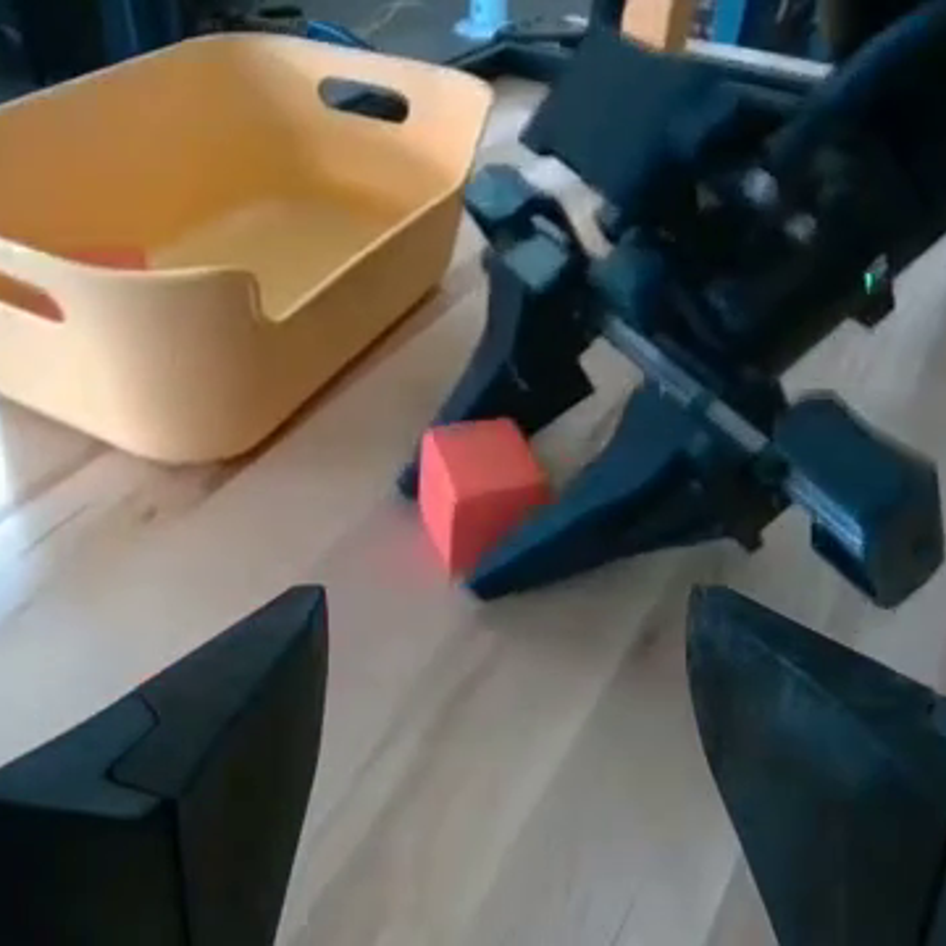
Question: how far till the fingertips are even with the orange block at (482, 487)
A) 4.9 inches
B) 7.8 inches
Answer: A

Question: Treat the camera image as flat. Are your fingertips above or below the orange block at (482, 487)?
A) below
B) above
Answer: A

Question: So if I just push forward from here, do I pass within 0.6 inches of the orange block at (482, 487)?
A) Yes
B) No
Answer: B

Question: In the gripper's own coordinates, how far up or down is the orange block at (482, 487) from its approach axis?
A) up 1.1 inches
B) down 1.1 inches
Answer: B

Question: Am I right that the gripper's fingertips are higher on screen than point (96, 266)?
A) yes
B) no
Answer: B

